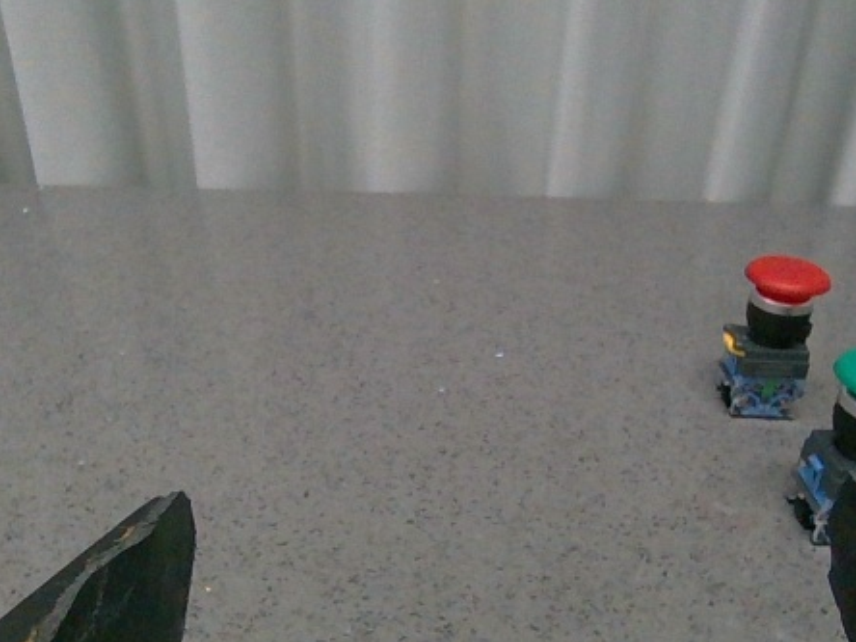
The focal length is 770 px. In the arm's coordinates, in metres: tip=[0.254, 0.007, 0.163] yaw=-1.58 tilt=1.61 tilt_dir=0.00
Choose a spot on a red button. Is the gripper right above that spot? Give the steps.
Red button: at (789, 280)
Where the gripper would land: below the picture
Gap right in the picture ≈ 0.157 m
Gap up in the picture ≈ 0.243 m
Picture right, in the arm's axes = (cos(yaw), sin(yaw)) = (cos(-1.58), sin(-1.58)) = (-0.009, -1.000)
Picture up, in the arm's axes = (-sin(yaw), cos(yaw)) = (1.000, -0.009)
Move = gap right × picture right + gap up × picture up = 0.157 × (-0.009, -1.000) + 0.243 × (1.000, -0.009) = (0.242, -0.159) m
Target = tip + move = (0.254, 0.007) + (0.242, -0.159) = (0.496, -0.152) m
Distance to move = √(0.242² + (-0.159)²) = 0.290 m
Lined up (within 0.02 m)? 0.290 ≥ 0.02, so no
